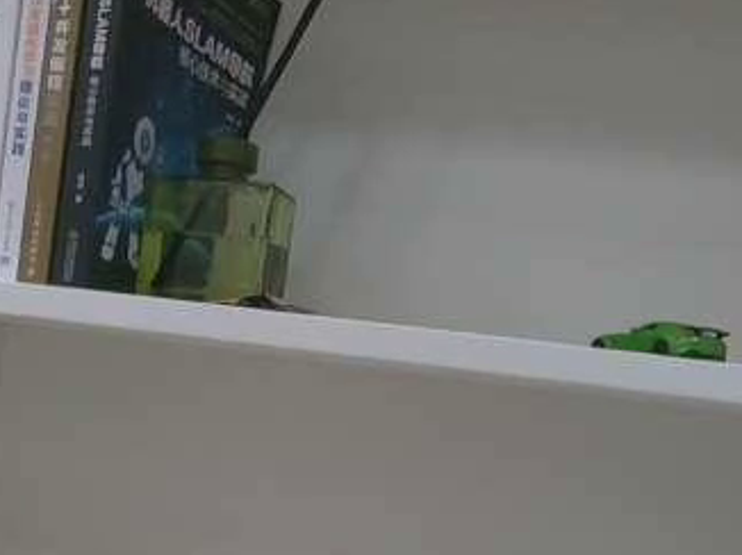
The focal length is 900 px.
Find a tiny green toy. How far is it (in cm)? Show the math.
Location: (658, 335)
Opposite edges: (614, 332), (725, 345)
Span in the image = sqrt((725 - 614)^2 + (345 - 332)^2) = 112 px
Physical span ≈ 6.0 cm
Distance = focal length * physical span / span in the image = 900 * 6.0 / 112 = 48.2 cm
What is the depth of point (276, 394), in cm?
69.8
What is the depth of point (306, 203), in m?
0.698
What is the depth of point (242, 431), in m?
0.703
